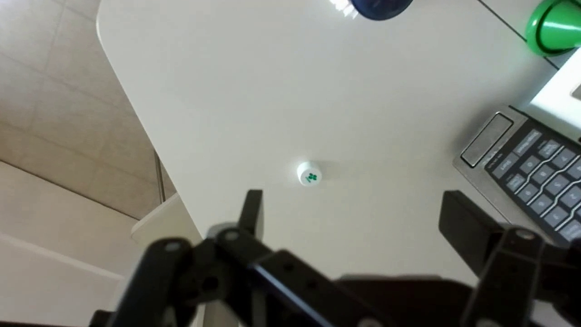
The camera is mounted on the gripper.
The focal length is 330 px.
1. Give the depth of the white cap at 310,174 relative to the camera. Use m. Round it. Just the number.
0.42
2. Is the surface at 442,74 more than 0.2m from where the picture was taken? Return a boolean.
True
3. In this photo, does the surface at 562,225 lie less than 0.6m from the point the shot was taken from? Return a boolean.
True
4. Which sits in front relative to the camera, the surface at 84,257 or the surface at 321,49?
surface at 321,49
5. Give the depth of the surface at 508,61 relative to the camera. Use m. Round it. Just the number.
0.38
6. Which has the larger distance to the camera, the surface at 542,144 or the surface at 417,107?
surface at 417,107
